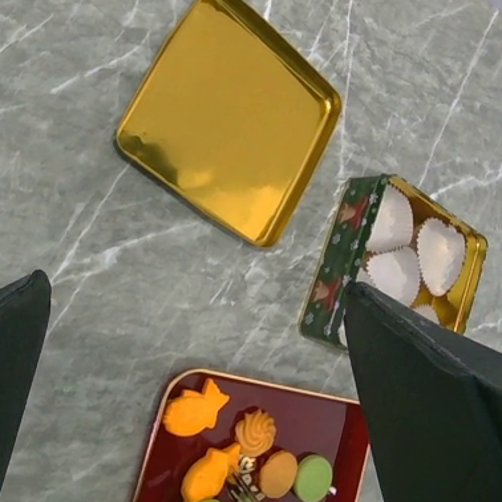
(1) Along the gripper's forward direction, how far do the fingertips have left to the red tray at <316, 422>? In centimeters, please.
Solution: ~9.5 centimeters.
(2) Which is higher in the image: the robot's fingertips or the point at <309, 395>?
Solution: The robot's fingertips.
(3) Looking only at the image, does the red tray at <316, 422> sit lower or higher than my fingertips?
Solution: Lower.
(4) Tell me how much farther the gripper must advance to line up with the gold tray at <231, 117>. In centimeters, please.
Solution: ~28.6 centimeters.
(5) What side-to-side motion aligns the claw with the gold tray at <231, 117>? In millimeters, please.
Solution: Right by 16 millimeters.
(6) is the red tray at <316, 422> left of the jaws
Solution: No.
